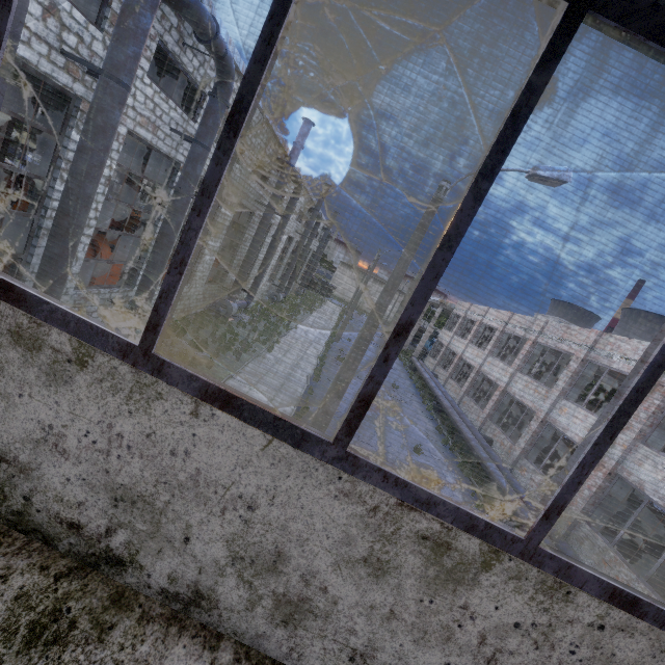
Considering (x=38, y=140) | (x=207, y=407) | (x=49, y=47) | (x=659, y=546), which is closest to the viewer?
(x=207, y=407)

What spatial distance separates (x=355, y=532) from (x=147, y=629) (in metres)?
0.80

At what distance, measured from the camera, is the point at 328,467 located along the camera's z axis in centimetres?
110

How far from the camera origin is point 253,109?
969 mm

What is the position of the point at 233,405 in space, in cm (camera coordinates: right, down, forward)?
(-33, 24, 110)

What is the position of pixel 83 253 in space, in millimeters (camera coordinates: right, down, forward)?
(-7508, -2398, 10031)

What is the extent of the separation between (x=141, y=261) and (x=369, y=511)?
14486mm

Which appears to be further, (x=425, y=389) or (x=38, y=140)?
(x=38, y=140)

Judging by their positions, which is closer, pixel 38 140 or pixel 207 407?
pixel 207 407

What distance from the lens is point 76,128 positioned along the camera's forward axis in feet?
26.5

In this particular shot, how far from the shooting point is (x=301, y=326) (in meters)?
30.3

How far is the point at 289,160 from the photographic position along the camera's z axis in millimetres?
19875

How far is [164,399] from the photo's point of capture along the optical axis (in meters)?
1.11

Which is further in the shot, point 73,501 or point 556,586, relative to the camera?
point 73,501

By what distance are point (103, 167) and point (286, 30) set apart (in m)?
9.10

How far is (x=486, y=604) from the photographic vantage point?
1141mm

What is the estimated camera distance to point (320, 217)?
3562 cm

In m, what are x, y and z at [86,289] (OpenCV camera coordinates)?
(-8.16, -1.43, 11.05)

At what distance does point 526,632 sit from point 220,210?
1843 centimetres

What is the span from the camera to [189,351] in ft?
46.9

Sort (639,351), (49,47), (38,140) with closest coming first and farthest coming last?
(49,47)
(639,351)
(38,140)

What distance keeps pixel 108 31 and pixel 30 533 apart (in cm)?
1087

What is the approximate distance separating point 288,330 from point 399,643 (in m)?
25.0
